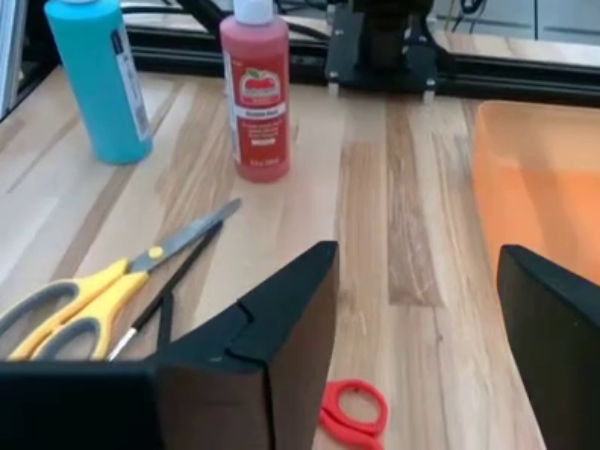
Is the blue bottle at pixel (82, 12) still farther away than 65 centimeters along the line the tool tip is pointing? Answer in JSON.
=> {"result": false}
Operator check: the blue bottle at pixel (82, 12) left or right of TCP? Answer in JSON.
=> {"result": "left"}
